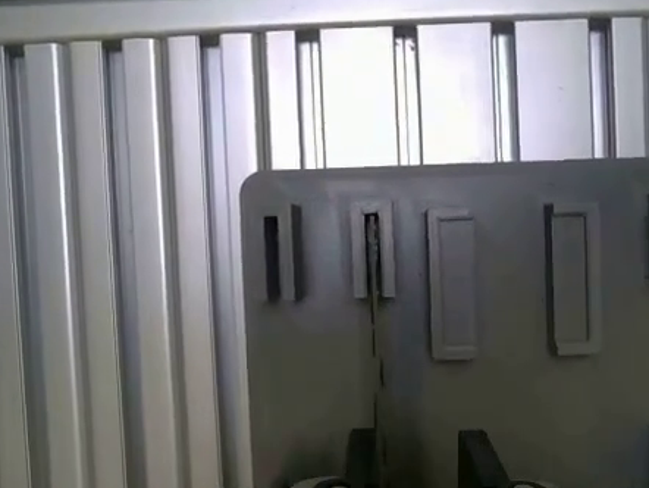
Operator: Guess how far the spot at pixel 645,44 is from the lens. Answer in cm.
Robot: 22.8 centimetres
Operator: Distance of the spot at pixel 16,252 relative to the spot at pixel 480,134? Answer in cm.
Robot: 19.6 centimetres
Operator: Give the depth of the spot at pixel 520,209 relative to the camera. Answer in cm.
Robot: 22.3 centimetres
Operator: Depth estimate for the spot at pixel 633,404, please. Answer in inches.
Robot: 8.5 inches
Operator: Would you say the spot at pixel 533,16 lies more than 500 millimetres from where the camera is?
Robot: No
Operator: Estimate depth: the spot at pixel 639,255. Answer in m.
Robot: 0.218 metres
